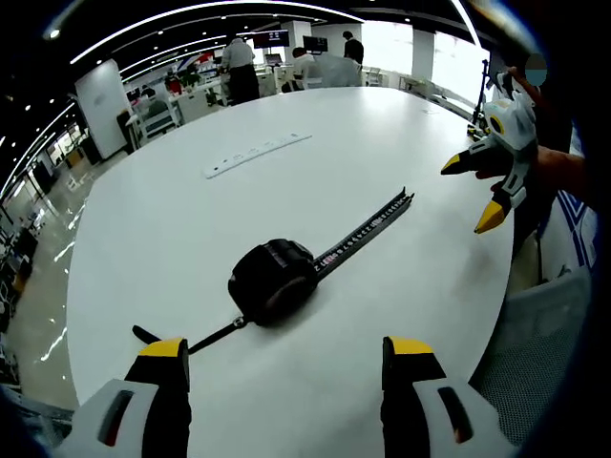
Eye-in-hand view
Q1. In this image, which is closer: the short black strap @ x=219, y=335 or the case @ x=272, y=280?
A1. Closer: the case

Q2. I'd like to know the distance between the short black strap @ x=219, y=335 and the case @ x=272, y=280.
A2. ~0.111 m

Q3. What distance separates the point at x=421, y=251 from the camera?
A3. About 0.254 m from the camera.

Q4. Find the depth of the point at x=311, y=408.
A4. Around 0.152 m.

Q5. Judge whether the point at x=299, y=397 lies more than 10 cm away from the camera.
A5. yes

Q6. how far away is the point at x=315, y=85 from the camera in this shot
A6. 1.752 m or so.

